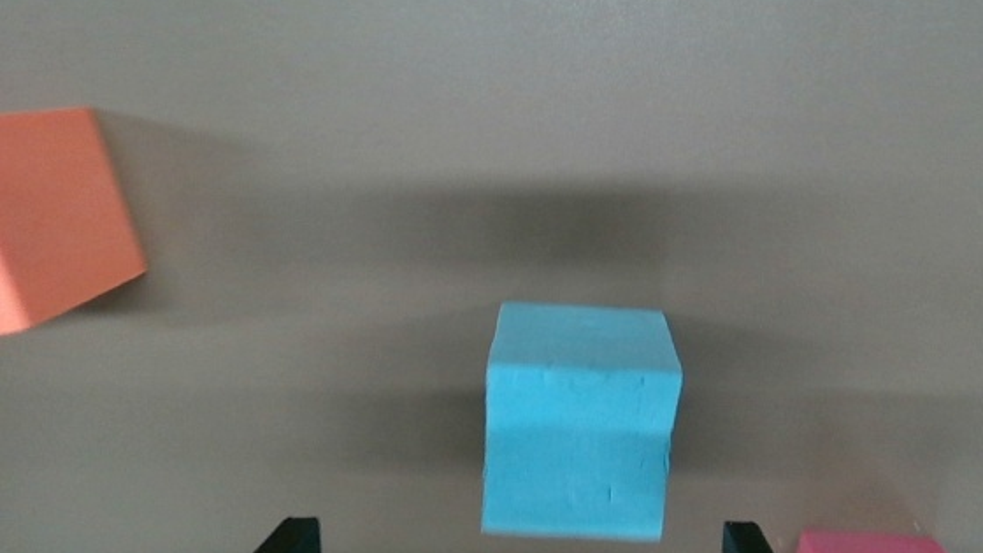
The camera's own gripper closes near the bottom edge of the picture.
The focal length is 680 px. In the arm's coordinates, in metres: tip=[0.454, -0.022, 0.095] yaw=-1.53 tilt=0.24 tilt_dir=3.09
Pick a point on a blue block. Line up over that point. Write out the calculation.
Blue block: at (583, 378)
Where the gripper would land: (535, 439)
Error right in the image ≈ 0.015 m
Error up in the image ≈ 0.019 m
Image right, in the arm's axes = (cos(yaw), sin(yaw)) = (cos(-1.53), sin(-1.53)) = (0.041, -0.999)
Image up, in the arm's axes = (-sin(yaw), cos(yaw)) = (0.999, 0.041)
Move = error right × image right + error up × image up = 0.015 × (0.041, -0.999) + 0.019 × (0.999, 0.041) = (0.020, -0.014) m
Goal = tip + move = (0.454, -0.022) + (0.020, -0.014) = (0.474, -0.036) m
Length of the move = √(0.020² + (-0.014)²) = 0.024 m
Lined up before moving (within 0.02 m)? 0.024 ≥ 0.02, so no
